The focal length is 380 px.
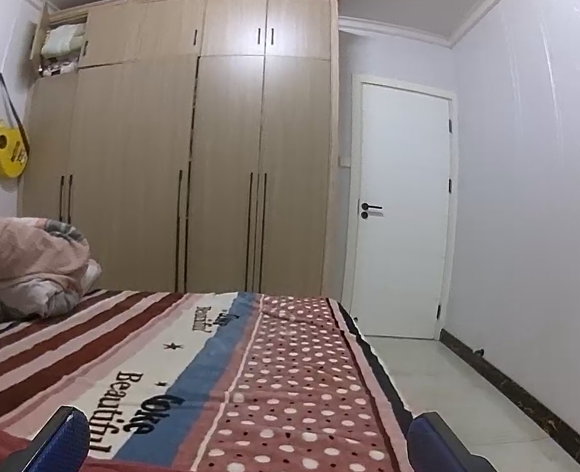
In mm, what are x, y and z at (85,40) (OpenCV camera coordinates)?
(-1382, -1486, 2194)

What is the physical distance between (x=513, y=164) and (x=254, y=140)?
160.7cm

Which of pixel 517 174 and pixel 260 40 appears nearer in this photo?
pixel 517 174

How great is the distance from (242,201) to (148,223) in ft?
1.975

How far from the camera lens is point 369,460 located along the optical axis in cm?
41.0

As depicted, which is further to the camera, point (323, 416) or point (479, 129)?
point (479, 129)

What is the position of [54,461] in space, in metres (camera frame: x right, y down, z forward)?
(-0.063, 0.059, 0.074)

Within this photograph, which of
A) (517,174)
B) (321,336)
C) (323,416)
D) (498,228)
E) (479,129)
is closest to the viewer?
(323,416)

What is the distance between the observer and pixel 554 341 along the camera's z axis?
1.510m

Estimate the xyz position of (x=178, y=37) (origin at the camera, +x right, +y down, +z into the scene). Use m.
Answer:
(-0.686, -1.362, 2.228)

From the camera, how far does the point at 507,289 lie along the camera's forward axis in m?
2.047

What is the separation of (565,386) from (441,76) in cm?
249.9

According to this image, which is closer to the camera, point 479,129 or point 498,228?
point 498,228

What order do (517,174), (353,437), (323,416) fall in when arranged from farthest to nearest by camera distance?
1. (517,174)
2. (323,416)
3. (353,437)

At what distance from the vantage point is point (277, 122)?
225.8 cm

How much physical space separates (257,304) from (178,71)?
171.3 cm

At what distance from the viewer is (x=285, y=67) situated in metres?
2.251

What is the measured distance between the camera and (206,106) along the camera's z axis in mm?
2240

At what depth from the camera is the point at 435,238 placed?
2.896 meters

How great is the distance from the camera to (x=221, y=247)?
226.5 centimetres

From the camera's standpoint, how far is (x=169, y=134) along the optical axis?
2.237m

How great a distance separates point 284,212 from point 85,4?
2256 mm

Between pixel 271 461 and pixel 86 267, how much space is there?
43.70 inches
